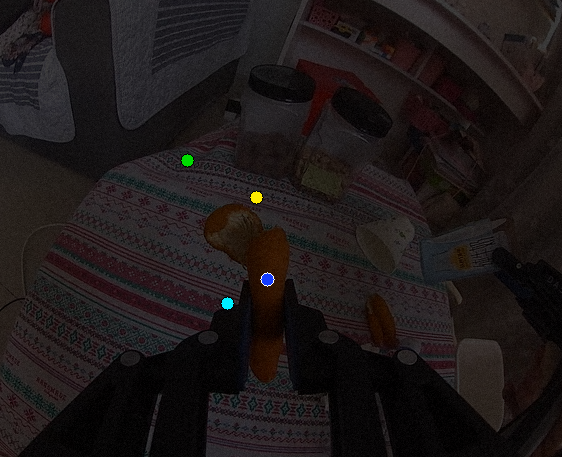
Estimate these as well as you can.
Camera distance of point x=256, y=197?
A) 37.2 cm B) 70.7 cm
A) 37.2 cm
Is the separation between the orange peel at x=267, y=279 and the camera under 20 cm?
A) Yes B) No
A) Yes
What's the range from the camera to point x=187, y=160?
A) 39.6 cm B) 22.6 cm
A) 39.6 cm
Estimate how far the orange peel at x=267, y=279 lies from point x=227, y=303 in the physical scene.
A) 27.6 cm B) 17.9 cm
B) 17.9 cm
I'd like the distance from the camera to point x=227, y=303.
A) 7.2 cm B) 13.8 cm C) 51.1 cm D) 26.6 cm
D) 26.6 cm
